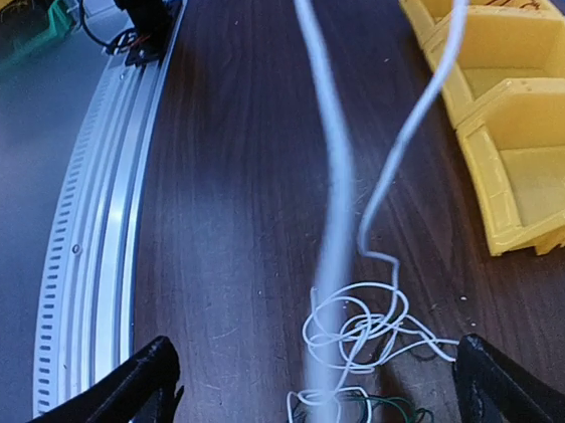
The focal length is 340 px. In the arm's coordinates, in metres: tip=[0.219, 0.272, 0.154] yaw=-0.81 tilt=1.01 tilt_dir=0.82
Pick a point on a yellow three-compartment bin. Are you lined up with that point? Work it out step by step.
Yellow three-compartment bin: at (538, 109)
Where the gripper would land if lowered vertically: (336, 373)
Error right in the image ≈ 0.189 m
Error up in the image ≈ 0.182 m
Image right, in the arm's axes = (cos(yaw), sin(yaw)) = (cos(-0.81), sin(-0.81)) = (0.689, -0.724)
Image up, in the arm's axes = (-sin(yaw), cos(yaw)) = (0.724, 0.689)
Move = error right × image right + error up × image up = 0.189 × (0.689, -0.724) + 0.182 × (0.724, 0.689) = (0.262, -0.011) m
Target = tip + move = (0.219, 0.272) + (0.262, -0.011) = (0.481, 0.261) m
Length of the move = √(0.262² + (-0.011)²) = 0.262 m
Lined up (within 0.02 m)? 0.262 ≥ 0.02, so no
